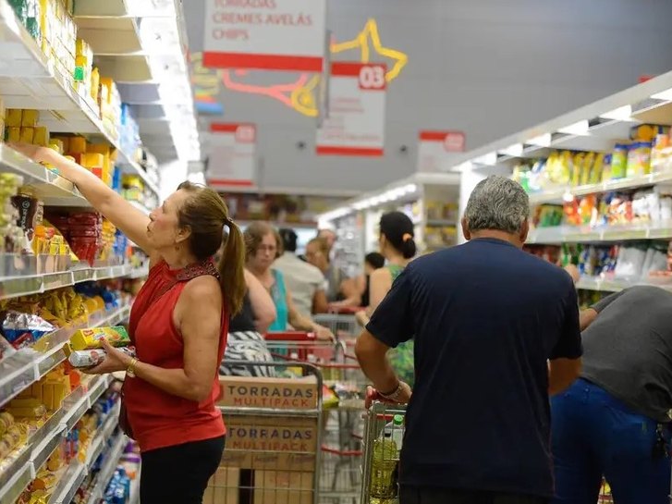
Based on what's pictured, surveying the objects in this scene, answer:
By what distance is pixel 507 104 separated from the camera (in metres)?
18.3

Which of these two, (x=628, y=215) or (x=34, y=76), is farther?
(x=628, y=215)

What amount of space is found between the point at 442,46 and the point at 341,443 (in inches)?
514

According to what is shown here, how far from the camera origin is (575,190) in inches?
259

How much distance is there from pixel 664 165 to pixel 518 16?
1350 cm

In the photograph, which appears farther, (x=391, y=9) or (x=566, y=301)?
(x=391, y=9)

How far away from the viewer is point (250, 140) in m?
16.0

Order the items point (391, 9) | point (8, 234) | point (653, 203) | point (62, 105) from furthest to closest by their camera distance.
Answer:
1. point (391, 9)
2. point (653, 203)
3. point (62, 105)
4. point (8, 234)

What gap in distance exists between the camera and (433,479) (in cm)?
268

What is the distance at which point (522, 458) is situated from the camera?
104 inches

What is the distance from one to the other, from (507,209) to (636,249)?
328 cm

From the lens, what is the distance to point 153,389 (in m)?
3.05

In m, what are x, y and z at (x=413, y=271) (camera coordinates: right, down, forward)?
(0.21, 0.05, 2.76)

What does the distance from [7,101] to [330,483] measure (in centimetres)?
425

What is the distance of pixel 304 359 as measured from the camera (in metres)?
5.92

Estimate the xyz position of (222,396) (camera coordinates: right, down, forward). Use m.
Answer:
(-0.48, 0.61, 4.26)

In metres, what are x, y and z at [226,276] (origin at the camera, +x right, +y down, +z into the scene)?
(-0.34, 0.07, 3.12)

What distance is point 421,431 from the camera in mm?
2720

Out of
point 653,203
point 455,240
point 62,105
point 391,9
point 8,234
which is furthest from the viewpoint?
point 391,9

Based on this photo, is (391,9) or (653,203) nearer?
(653,203)

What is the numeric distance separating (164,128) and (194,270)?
3.74 meters

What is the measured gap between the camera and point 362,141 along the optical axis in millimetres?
13311

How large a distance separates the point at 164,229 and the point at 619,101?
3.05m
